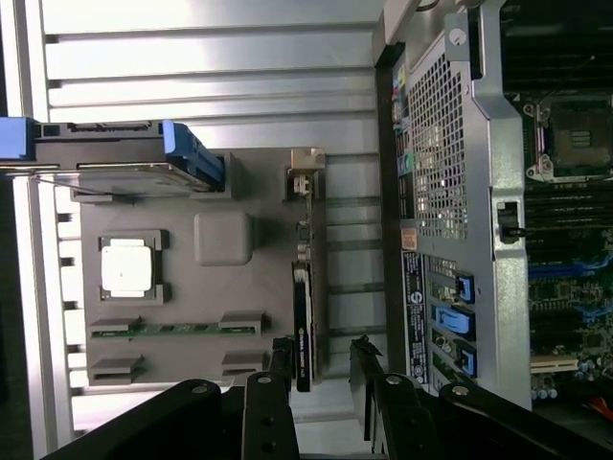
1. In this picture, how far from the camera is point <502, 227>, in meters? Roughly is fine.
The depth is 0.18 m.
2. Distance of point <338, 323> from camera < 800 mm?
Yes
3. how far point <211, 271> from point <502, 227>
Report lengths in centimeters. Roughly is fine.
Close to 24 cm.
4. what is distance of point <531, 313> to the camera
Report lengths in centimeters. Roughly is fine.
Estimated at 33 cm.
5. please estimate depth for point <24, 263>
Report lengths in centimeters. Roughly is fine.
It's 34 cm away.
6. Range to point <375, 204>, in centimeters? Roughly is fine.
Depth: 35 cm.
